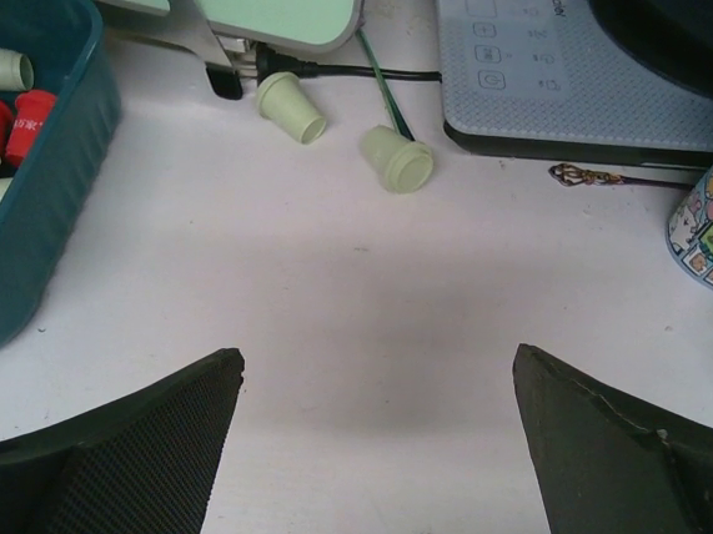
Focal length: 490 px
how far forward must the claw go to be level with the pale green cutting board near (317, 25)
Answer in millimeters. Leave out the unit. 251
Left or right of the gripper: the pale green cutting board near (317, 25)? left
